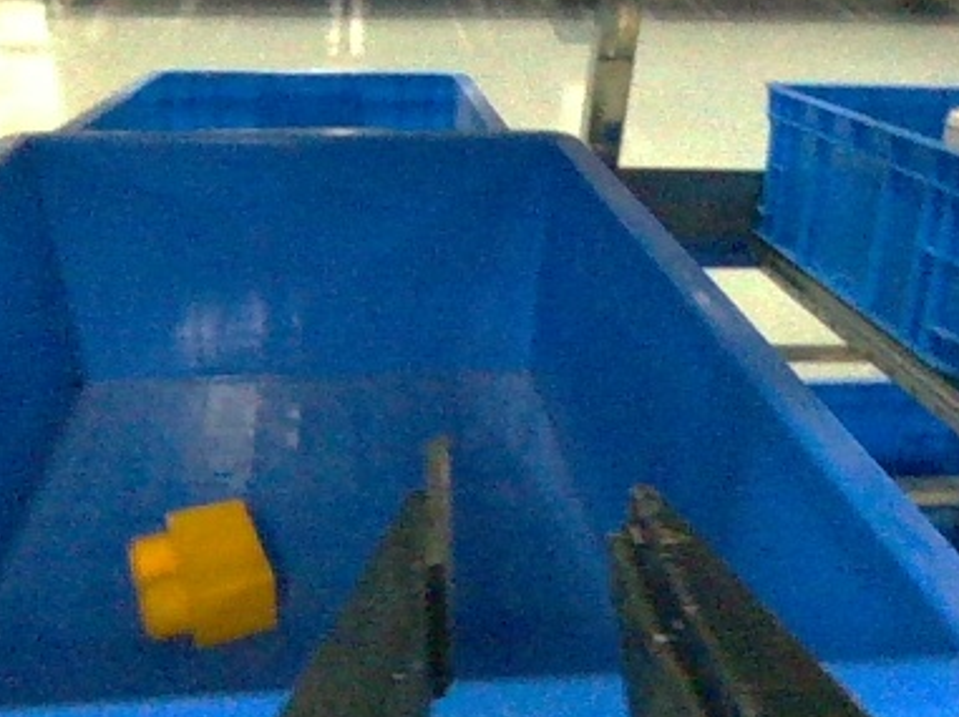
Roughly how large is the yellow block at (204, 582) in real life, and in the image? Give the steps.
Physical span ≈ 6.6 cm
Endpoints: (189, 509), (218, 645)
Span in pixels = √((218 - 189)² + (645 - 509)²) = 139 px
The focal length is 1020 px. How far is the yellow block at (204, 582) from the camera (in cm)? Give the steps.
Distance from the camera = focal length × physical span / span in pixels = 1020 × 6.6 / 139 = 48.4 cm
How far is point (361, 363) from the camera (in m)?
0.681
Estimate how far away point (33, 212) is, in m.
0.605
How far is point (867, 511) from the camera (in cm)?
27.5
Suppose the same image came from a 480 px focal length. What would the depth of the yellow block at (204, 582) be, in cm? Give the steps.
Distance from the camera = focal length × physical span / span in pixels = 480 × 6.6 / 139 = 22.8 cm
